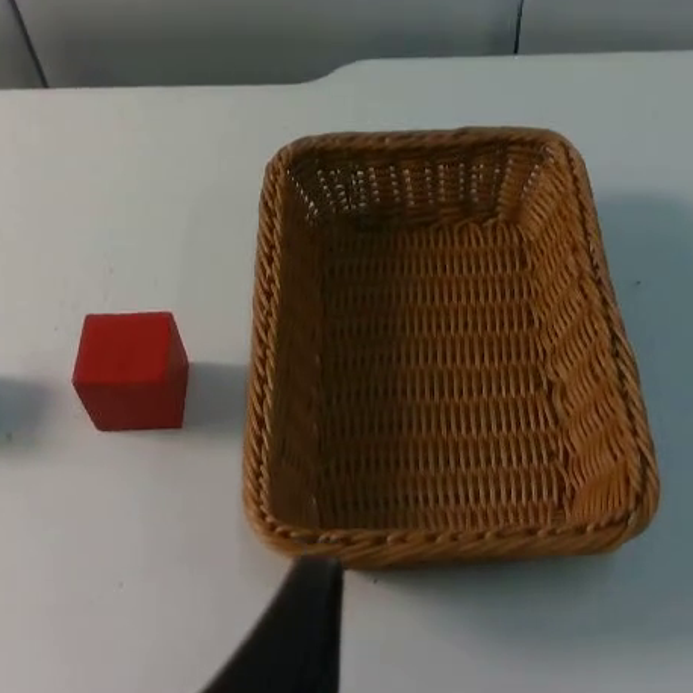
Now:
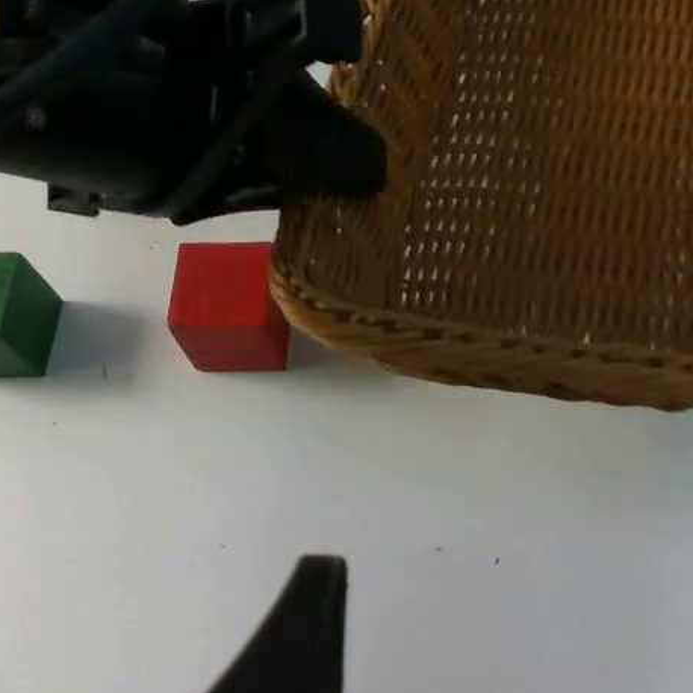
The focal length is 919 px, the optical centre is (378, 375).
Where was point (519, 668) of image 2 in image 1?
[396, 675]
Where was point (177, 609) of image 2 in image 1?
[77, 645]
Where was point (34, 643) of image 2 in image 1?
out of view
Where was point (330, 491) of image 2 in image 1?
[223, 531]
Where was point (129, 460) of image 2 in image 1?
[31, 514]
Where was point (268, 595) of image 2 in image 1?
[164, 627]
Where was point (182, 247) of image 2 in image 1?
[88, 317]
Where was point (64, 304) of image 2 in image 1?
out of view
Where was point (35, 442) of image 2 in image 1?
out of view
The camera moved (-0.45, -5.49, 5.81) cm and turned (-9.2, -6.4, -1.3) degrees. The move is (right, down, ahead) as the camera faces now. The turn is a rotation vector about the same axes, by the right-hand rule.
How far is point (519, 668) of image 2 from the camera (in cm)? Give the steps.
Same point in image 1: (396, 675)
Lens distortion: small
Without the rotation = (396, 675) rotated by (9.2, 6.4, 1.3) degrees = (492, 522)
Disparity in y = 522 - 668 = -146 px
Pixels from centre = 522 - 375 = 147 px
Depth = (focal length × move down - pixels from centre × move ahead) / disparity = (919 × (-5.49) - 147 × 5.81) / (-146) = (-5045.31 - 854.07) / (-146) = -5899.38 / (-146) = 40.4 cm
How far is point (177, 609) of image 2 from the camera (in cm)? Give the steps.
Same point in image 1: (77, 645)
Lens distortion: small
Without the rotation = (77, 645) rotated by (9.2, 6.4, 1.3) degrees = (191, 480)
Disparity in y = 480 - 609 = -129 px
Pixels from centre = 480 - 375 = 105 px
Depth = (focal length × move down - pixels from centre × move ahead) / disparity = (919 × (-5.49) - 105 × 5.81) / (-129) = (-5045.31 - 610.05) / (-129) = -5655.36 / (-129) = 43.8 cm
